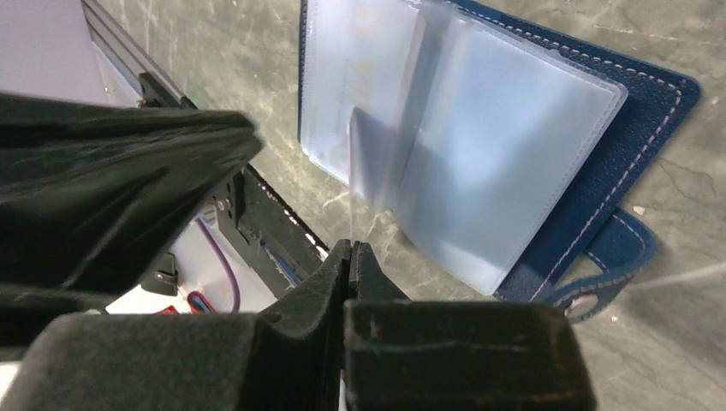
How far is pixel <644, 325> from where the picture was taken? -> 0.126 m
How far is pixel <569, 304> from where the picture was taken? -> 0.098 m
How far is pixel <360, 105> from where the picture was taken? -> 0.166 m
